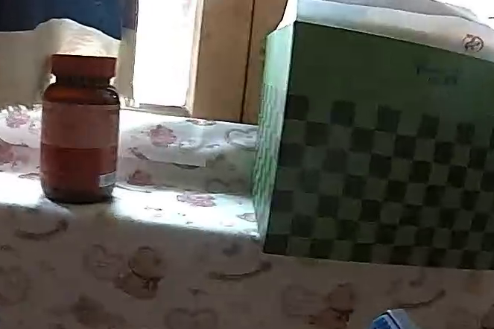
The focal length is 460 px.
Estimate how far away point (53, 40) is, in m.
0.28
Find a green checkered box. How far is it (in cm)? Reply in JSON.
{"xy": [396, 151], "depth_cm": 23.8}
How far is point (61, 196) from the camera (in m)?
0.31
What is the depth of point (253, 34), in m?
0.41
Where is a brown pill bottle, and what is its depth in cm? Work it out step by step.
Location: (80, 104)
Edges: (76, 202), (83, 56)
Size in pixels = sqrt((83 - 76)^2 + (202 - 56)^2) = 146 px
True size ≈ 10.1 cm
Depth = focal length * true size / size in pixels = 460 * 10.1 / 146 = 31.8 cm
